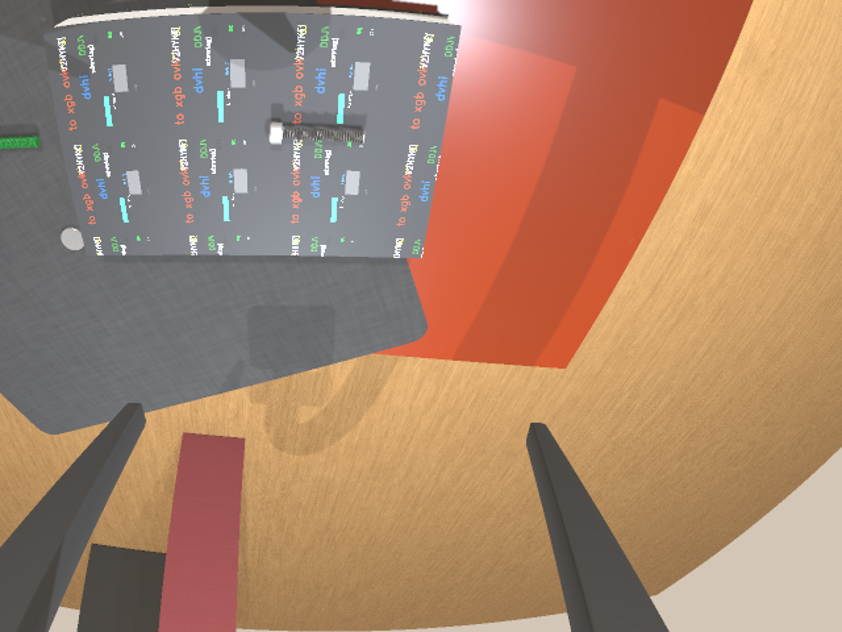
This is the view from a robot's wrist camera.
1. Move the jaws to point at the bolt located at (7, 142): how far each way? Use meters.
left: 0.239, then up: 0.041
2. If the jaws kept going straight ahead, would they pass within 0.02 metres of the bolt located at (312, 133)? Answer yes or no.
no
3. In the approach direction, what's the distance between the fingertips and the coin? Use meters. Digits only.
0.237
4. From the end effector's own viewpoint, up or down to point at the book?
up
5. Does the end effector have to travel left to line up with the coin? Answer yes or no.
yes
